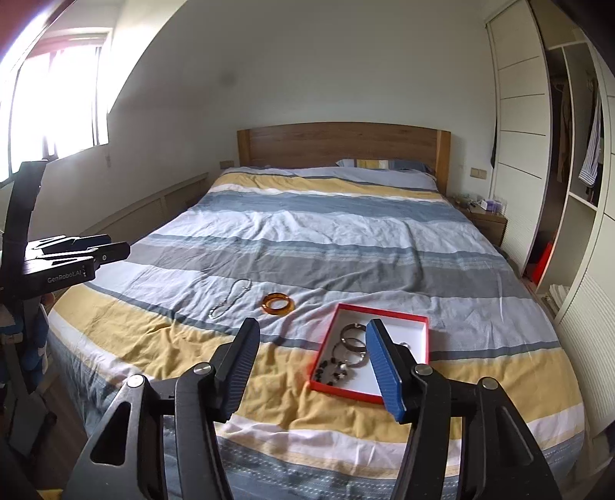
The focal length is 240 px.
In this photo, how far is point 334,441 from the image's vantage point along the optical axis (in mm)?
287

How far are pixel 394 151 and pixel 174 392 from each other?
2037 mm

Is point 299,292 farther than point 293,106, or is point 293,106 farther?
point 293,106

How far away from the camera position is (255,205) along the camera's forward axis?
130.3 centimetres

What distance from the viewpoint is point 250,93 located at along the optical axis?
5.644ft

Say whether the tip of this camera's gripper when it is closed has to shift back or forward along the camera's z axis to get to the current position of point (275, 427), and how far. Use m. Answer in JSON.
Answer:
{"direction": "forward", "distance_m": 0.184}

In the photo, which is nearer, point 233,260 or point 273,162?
point 233,260

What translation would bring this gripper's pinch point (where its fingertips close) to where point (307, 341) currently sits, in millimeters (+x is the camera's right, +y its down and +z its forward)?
(-14, 132, 356)

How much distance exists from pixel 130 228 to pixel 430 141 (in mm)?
2483

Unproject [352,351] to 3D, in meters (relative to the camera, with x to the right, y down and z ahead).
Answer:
(0.080, 0.183, 0.455)

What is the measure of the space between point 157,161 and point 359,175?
5.412 feet

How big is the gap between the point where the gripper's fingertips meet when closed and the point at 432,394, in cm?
7.8

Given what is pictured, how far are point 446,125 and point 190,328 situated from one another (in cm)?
219.2

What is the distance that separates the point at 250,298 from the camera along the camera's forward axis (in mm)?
605

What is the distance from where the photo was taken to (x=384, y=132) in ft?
5.46

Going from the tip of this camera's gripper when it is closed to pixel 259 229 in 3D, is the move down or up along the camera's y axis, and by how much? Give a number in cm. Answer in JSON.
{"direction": "up", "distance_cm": 17.8}

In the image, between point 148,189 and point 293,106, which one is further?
point 293,106

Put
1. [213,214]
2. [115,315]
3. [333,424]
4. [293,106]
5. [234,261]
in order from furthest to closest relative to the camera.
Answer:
[293,106] → [213,214] → [234,261] → [115,315] → [333,424]

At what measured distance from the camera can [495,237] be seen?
59.54 inches

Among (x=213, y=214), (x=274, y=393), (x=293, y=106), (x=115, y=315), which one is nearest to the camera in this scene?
(x=274, y=393)

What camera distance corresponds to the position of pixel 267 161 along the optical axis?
1.99 m

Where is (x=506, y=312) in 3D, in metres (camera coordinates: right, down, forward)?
(0.520, 0.135, 0.471)

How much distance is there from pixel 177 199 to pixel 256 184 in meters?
0.89

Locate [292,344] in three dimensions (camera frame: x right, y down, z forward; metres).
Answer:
(-0.043, 0.173, 0.478)

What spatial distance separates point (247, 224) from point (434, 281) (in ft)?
2.70

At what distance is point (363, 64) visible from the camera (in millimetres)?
1435

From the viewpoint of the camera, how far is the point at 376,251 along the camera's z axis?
2.598ft
